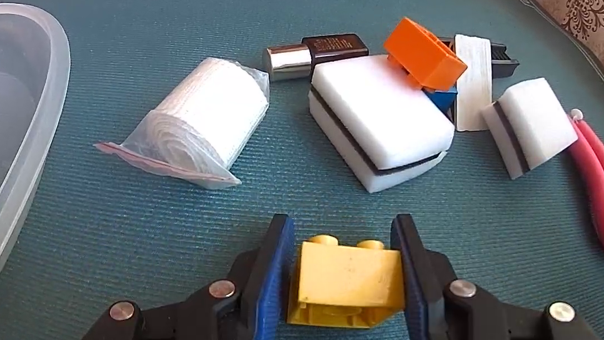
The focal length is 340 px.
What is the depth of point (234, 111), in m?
0.122
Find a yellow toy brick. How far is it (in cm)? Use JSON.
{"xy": [348, 282], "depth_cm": 8.9}
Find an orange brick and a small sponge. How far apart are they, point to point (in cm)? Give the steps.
Orange brick: pixel (425, 54), depth ≈ 15.0 cm
Small sponge: pixel (528, 127), depth ≈ 16.3 cm
Difference across the image ≈ 7.0 cm
Depth difference = 16.3 - 15.0 = 1.3 cm
Straight-line distance = sqrt(difference across the image^2 + depth difference^2) = sqrt(7.0^2 + 1.3^2) = 7.1 cm
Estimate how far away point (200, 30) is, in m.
0.198
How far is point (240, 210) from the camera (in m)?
0.127
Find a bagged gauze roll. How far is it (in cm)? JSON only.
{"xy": [206, 121], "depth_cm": 11.2}
